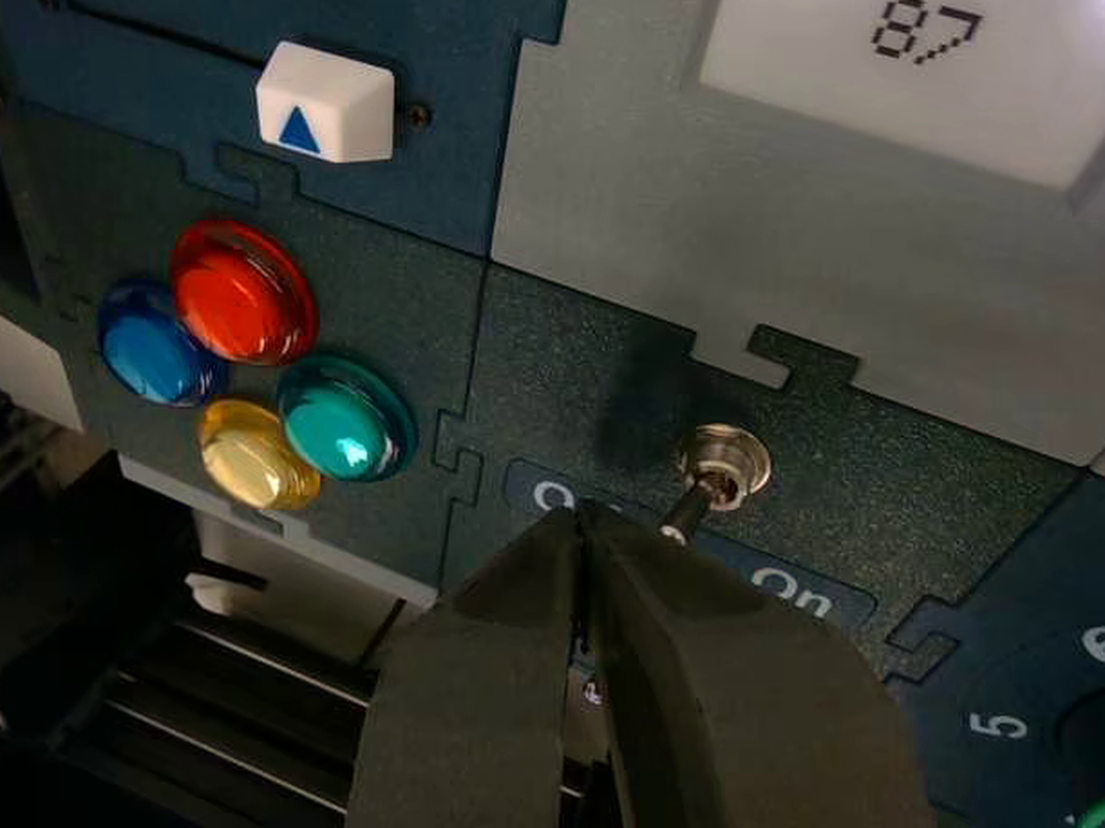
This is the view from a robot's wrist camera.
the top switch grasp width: 2.0 cm
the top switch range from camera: 11.2 cm
